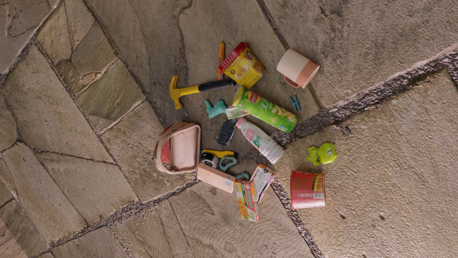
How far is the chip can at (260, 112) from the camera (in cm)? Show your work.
Opposite edges: (235, 94), (295, 125)
Real span across the view: about 22.3 cm
Span in the image = sqrt((295 - 235)^2 + (125 - 94)^2) = 68 px
Focal length: about 330 px
Distance from the camera = focal length * real span / span in the image = 330 * 22.3 / 68 = 108.2 cm
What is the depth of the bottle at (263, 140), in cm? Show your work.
Opposite edges: (239, 119), (279, 158)
Real span across the view: about 20.1 cm
Span in the image = sqrt((279 - 239)^2 + (158 - 119)^2) = 56 px
Distance from the camera = focal length * real span / span in the image = 330 * 20.1 / 56 = 118.4 cm
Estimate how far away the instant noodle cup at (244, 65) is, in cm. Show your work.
Opposite edges: (248, 43), (219, 72)
Real span across the view: about 13.7 cm
Span in the image = sqrt((248 - 219)^2 + (72 - 43)^2) = 41 px
Distance from the camera = focal length * real span / span in the image = 330 * 13.7 / 41 = 110.3 cm
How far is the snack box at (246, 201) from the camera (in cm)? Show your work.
Opposite edges: (243, 180), (250, 221)
Real span across the view: about 15.9 cm
Span in the image = sqrt((250 - 243)^2 + (221 - 180)^2) = 42 px
Distance from the camera = focal length * real span / span in the image = 330 * 15.9 / 42 = 124.9 cm
